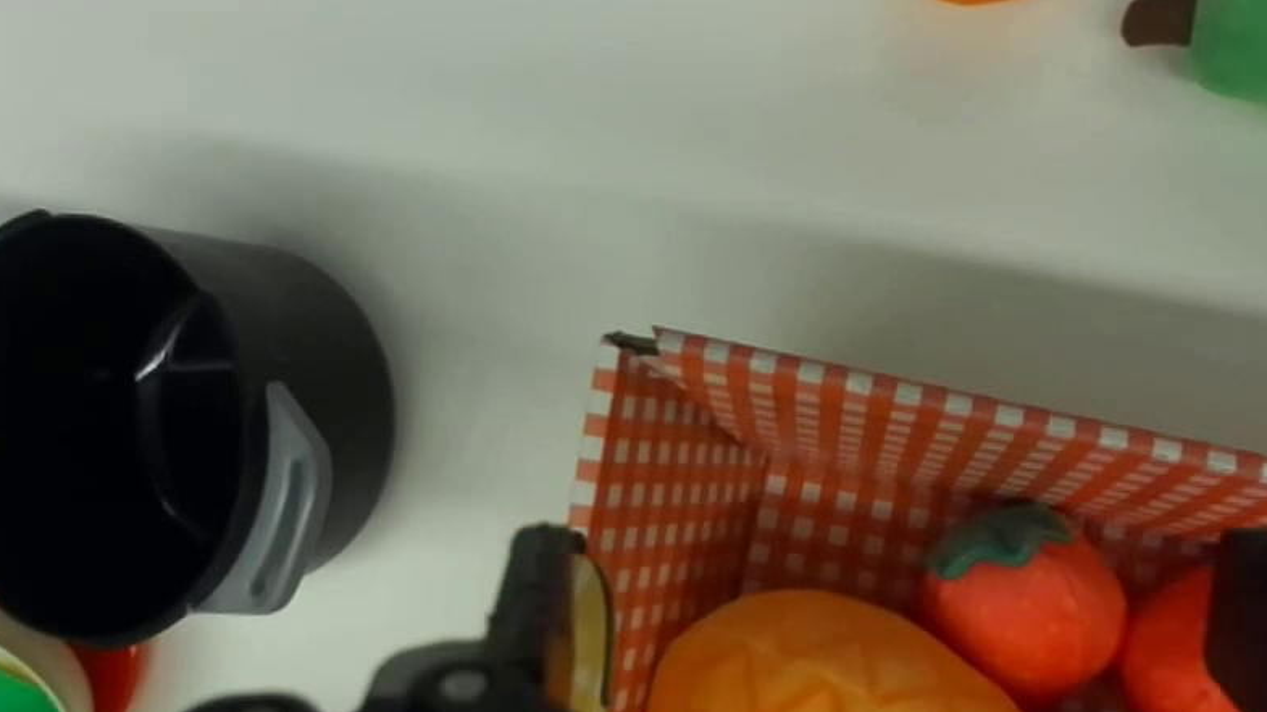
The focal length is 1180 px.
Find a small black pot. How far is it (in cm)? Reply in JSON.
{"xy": [154, 454], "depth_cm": 39.3}
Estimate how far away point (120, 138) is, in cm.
40.4
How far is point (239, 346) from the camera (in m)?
0.293
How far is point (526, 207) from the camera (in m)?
0.374
